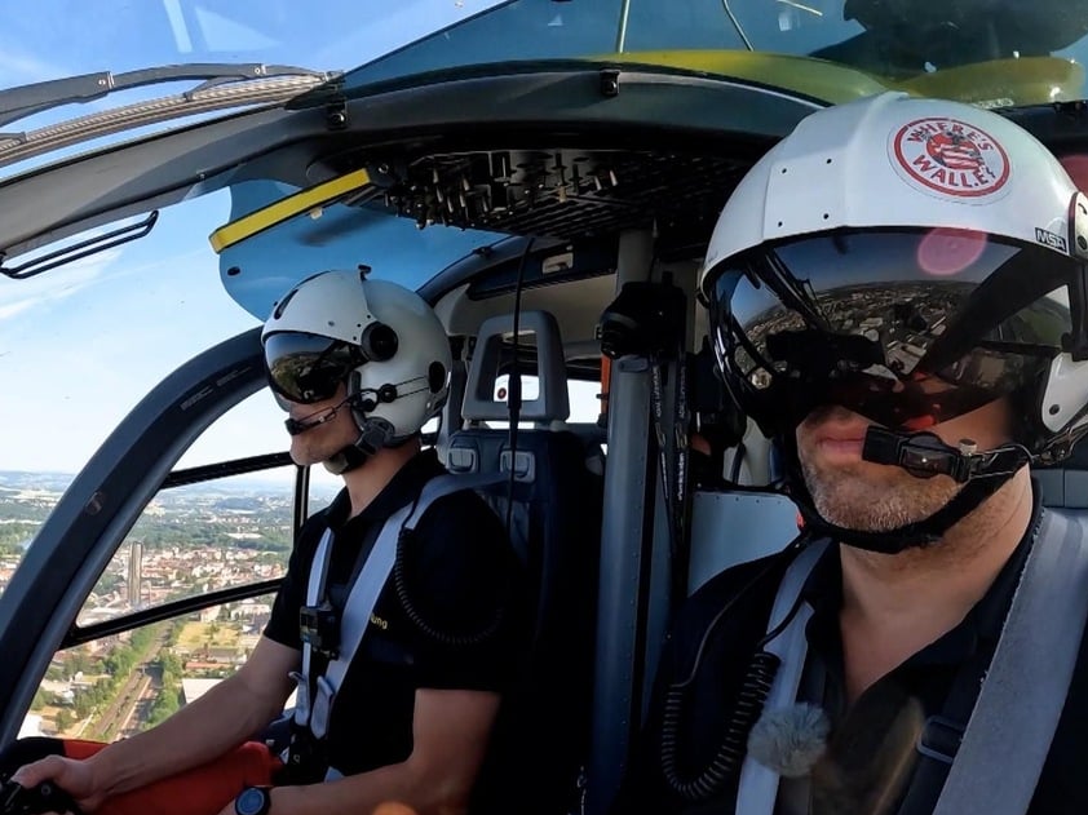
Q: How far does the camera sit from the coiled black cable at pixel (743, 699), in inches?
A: From the lens, the coiled black cable at pixel (743, 699) is about 36.0 inches away.
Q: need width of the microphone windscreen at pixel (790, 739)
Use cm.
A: The microphone windscreen at pixel (790, 739) has a width of 4.8 centimetres.
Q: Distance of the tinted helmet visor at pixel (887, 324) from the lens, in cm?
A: Measured from the camera, the tinted helmet visor at pixel (887, 324) is 87.7 centimetres away.
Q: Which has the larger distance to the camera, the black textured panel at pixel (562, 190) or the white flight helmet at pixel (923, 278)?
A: Comparing the black textured panel at pixel (562, 190) with the white flight helmet at pixel (923, 278), the object at greater depth is the black textured panel.
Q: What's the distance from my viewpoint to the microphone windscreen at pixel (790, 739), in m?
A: The microphone windscreen at pixel (790, 739) is at a depth of 0.856 metres.
